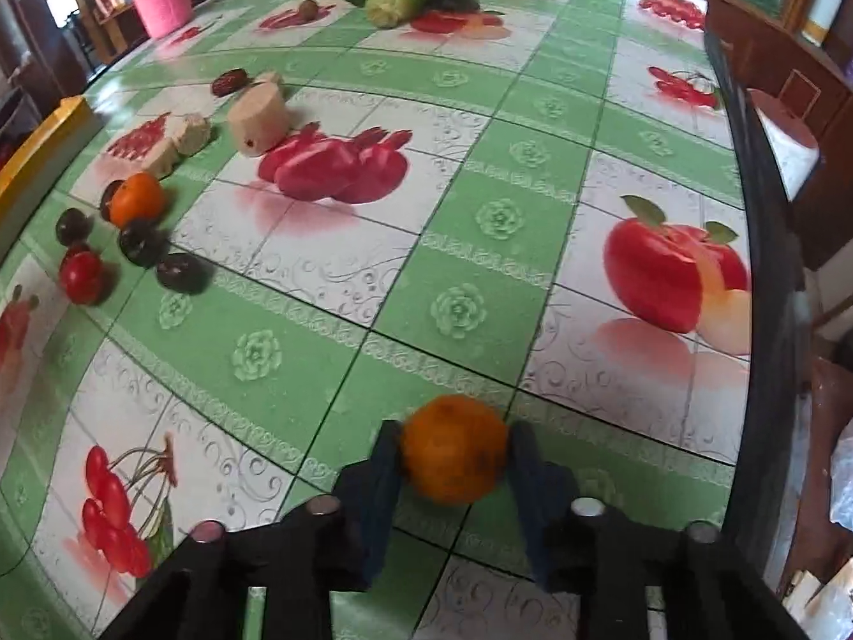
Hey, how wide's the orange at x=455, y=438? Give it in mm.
29 millimeters wide.
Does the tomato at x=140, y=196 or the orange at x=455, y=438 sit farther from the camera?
It's the tomato.
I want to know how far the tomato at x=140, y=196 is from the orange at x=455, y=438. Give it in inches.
Around 7.9 inches, point to point.
